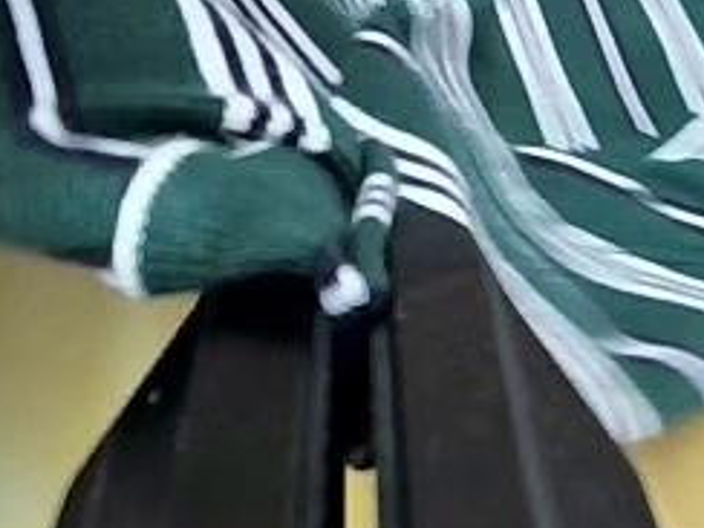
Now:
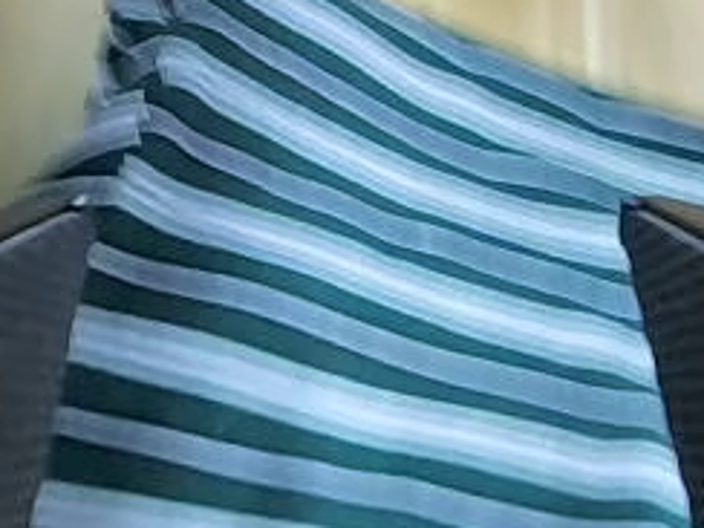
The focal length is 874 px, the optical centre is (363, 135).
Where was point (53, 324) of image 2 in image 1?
on the gripper
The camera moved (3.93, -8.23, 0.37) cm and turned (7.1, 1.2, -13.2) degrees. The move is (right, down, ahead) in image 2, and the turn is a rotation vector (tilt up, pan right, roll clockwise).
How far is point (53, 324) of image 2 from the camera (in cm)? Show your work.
In image 1: it moves with the camera, so can't triangulate
Estimated depth: about 9.0 cm
